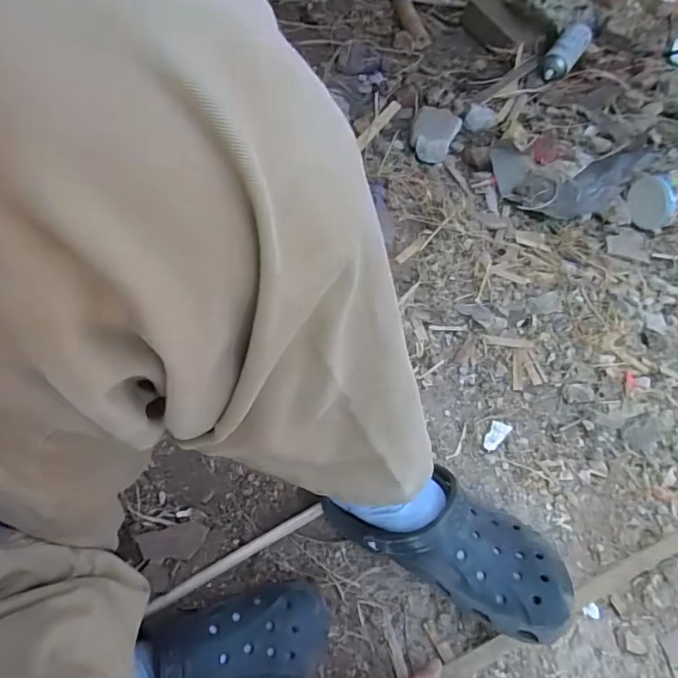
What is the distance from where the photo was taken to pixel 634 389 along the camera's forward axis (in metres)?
0.709

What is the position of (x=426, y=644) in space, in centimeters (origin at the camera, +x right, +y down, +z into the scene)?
(9.3, 32.3, 53.2)

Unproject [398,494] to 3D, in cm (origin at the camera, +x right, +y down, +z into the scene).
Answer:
(5.1, 13.2, 42.7)

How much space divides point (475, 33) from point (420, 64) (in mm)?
190

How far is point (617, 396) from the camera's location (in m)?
0.702

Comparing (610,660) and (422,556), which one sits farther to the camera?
(610,660)

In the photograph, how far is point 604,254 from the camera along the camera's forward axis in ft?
2.768

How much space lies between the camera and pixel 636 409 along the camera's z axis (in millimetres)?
691

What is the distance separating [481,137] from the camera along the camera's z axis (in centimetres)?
103.7

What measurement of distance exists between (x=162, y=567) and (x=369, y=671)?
0.243 m

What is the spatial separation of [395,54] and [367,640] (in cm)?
117.2

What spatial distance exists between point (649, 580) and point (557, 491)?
0.134 meters

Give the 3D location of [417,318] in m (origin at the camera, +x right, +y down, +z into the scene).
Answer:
(0.116, -0.031, 0.743)

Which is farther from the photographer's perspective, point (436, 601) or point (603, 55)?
point (603, 55)

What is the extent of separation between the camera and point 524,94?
42.50 inches

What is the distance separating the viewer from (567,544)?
0.596m

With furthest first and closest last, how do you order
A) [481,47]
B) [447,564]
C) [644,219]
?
[481,47], [644,219], [447,564]

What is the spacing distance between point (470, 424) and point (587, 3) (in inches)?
50.24

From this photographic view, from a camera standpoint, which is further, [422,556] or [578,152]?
[578,152]

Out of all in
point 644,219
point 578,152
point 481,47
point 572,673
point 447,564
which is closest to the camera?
point 447,564

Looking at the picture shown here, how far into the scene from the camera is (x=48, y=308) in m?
0.111

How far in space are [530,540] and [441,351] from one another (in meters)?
0.303

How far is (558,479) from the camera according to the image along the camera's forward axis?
2.075ft
